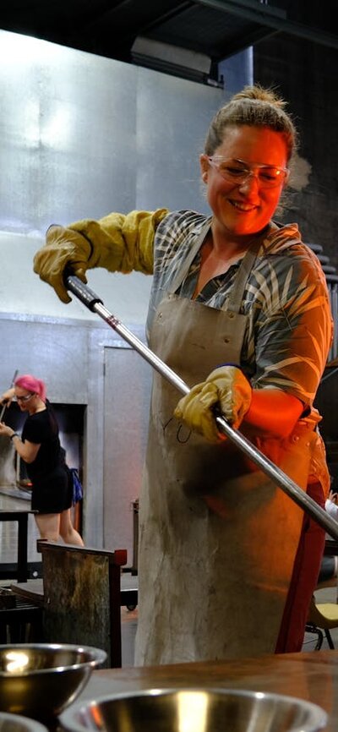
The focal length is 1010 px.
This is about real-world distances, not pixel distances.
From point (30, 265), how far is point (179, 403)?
7053 mm

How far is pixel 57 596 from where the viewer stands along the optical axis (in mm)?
3201

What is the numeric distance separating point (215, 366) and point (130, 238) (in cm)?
77

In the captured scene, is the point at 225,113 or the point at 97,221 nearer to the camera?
the point at 225,113

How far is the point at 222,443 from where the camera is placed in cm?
244

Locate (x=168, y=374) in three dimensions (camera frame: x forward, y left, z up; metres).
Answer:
(2.43, 0.00, -0.02)

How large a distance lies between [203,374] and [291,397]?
11.5 inches

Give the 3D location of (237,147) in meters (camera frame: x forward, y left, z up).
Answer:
(2.55, -0.17, 0.55)

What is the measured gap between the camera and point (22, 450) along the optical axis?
7.36 m

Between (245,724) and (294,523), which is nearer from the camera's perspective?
(245,724)

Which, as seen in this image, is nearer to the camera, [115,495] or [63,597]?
[63,597]

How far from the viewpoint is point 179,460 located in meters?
2.53

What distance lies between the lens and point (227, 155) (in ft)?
8.38

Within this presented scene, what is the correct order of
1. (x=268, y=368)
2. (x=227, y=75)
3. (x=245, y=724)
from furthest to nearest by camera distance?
(x=227, y=75) > (x=268, y=368) > (x=245, y=724)

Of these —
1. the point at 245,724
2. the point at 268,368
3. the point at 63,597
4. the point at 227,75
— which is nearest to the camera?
the point at 245,724

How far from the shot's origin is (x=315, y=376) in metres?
2.38

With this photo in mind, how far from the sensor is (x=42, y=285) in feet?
30.5

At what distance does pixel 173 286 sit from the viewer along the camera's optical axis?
2.70 metres

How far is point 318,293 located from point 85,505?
23.0ft

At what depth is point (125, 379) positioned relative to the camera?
31.7ft

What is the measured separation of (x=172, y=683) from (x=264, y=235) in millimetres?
1420

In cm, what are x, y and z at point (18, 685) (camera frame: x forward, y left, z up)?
(90, 13, -28)

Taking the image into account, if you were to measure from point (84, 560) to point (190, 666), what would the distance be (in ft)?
4.57
